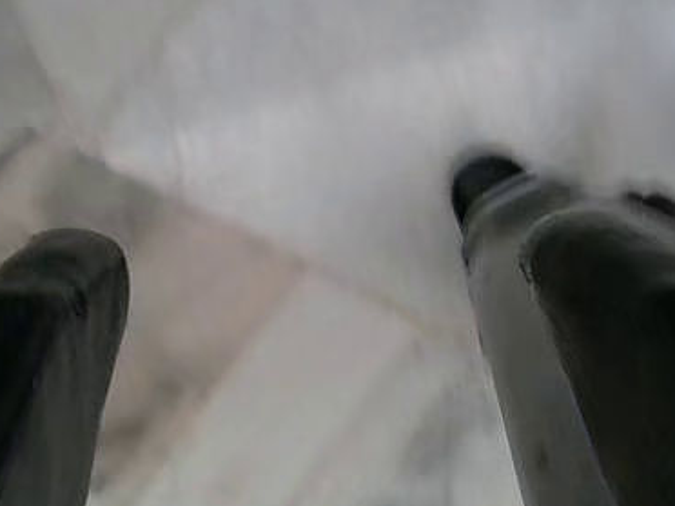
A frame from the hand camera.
measured depth of the point at (x=156, y=48) (cm)	63.4
the point at (x=156, y=48) ↔ the point at (x=220, y=305) distance (cm)	23.6
range to the point at (x=220, y=305) (cm)	66.1
the point at (x=156, y=303) range from camera (cm)	66.7
